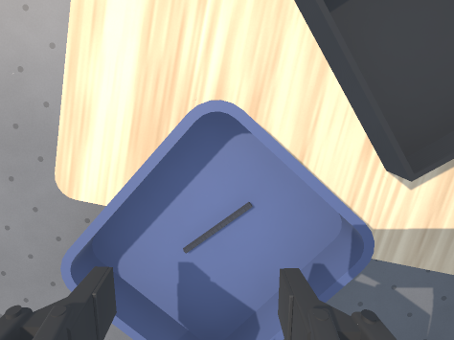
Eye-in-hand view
[request] Left or right: which way must the jaws travel to line up with the tray at (232, 269)?
[reply] right
[request] Do you need to move left to be aligned with the tray at (422, 37)? Reply YES or NO.
[reply] NO.
[request] Estimate the straight-line distance from the gripper tips to the driver bit. I need it in centimeters. Digits only.
[reply] 4.6
[request] Point (231, 62) sits on which side of the fingers, left or right?
[reply] right
